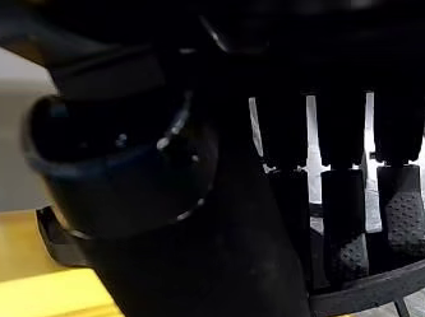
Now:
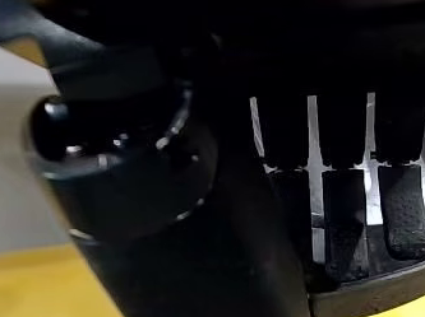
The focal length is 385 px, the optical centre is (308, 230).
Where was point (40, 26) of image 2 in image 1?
on the gripper
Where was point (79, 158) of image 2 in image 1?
on the gripper
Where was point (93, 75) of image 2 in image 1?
on the gripper
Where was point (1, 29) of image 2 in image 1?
on the gripper
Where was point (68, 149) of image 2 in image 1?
on the gripper
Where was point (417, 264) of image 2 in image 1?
on the gripper
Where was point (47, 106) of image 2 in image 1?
on the gripper
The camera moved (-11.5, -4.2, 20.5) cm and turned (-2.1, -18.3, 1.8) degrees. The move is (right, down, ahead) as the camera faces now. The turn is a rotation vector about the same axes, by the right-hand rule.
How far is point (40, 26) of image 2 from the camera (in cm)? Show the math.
Same point in image 1: it moves with the camera, so can't triangulate
Depth ≈ 5.1 cm
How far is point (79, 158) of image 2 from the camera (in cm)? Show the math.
Same point in image 1: it moves with the camera, so can't triangulate
Depth ≈ 5.3 cm
